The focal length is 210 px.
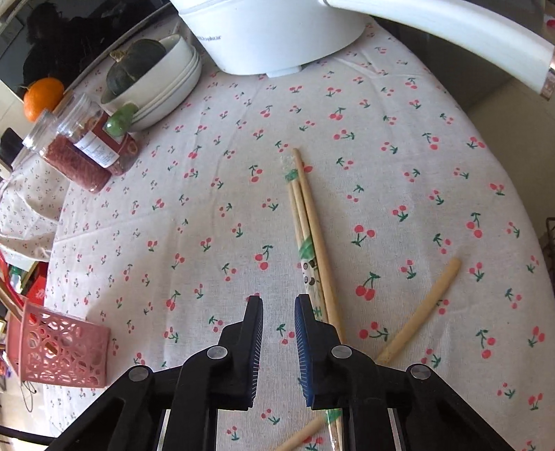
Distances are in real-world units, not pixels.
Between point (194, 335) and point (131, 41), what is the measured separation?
1.834 feet

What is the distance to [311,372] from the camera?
71mm

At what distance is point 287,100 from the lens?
0.792 feet

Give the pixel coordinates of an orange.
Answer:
(43, 97)

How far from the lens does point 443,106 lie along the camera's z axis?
17.8 centimetres

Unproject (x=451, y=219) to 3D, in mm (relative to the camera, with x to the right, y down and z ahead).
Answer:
(117, -9, 145)

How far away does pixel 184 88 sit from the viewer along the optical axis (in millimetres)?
287

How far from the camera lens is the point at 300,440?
0.395ft

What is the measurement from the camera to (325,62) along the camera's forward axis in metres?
0.249

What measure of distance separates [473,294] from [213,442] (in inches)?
6.15

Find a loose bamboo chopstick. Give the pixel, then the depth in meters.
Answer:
(420,312), 0.130 meters

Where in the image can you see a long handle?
(451,35)

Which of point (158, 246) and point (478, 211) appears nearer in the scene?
point (478, 211)

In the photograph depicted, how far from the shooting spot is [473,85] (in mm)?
400

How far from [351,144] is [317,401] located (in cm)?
18.6

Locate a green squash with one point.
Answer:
(137, 62)

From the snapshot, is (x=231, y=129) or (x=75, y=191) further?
(x=75, y=191)

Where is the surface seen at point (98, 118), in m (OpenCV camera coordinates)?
(-0.220, -0.140, 0.231)

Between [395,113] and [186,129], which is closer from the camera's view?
[395,113]

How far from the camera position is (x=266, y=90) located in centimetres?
26.0

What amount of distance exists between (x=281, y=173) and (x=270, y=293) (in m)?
0.097
